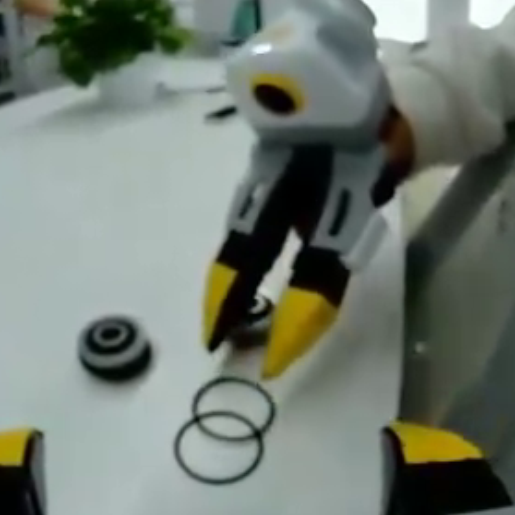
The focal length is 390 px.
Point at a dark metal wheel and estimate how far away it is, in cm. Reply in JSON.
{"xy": [115, 347], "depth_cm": 21.6}
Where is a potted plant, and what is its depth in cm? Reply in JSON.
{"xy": [109, 28], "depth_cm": 73.3}
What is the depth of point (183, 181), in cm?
46.4
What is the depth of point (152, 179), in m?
0.472
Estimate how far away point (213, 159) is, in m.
0.523
